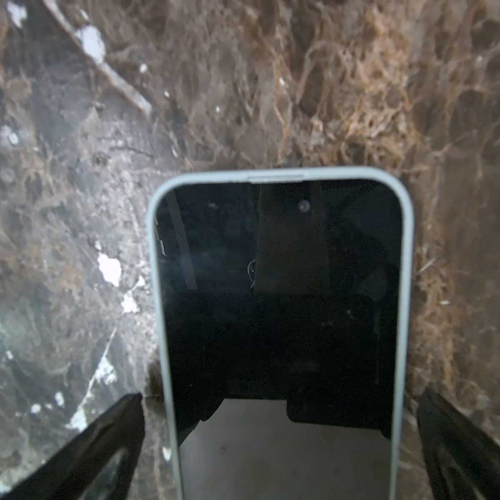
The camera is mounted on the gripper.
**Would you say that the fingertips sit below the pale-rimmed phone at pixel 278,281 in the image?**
yes

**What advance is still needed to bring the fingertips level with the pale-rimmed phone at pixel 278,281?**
0.5 inches

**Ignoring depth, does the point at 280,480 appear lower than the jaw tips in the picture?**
yes

